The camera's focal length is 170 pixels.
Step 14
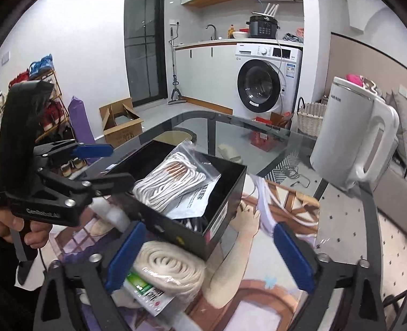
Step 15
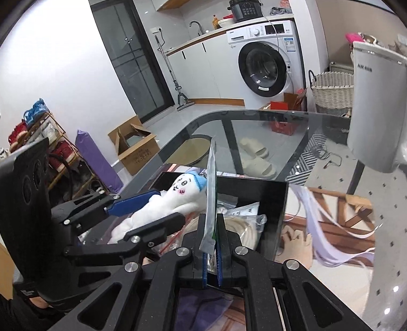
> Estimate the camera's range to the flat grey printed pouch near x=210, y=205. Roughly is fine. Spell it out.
Nine centimetres.
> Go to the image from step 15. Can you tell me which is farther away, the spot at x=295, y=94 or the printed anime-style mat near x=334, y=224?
The spot at x=295, y=94.
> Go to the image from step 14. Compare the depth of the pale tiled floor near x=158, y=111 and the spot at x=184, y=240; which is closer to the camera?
The spot at x=184, y=240.
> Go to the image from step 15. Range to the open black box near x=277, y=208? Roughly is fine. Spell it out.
Sixteen centimetres.
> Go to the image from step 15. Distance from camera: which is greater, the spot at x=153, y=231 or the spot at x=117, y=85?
The spot at x=117, y=85.
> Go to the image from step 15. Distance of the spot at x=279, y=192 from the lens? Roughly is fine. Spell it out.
Sixteen centimetres.
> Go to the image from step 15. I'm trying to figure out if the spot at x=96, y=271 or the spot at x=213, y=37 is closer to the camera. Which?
The spot at x=96, y=271.
